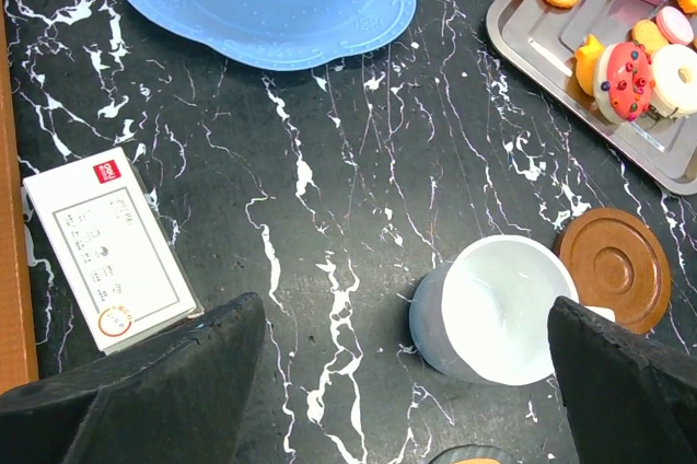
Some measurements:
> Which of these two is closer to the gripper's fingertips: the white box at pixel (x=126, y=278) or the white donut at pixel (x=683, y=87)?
the white box
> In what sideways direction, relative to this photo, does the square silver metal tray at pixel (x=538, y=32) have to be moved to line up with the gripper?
left
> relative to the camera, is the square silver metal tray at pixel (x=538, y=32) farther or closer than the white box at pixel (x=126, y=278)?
farther
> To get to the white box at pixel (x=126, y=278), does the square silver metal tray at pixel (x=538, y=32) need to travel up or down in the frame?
down
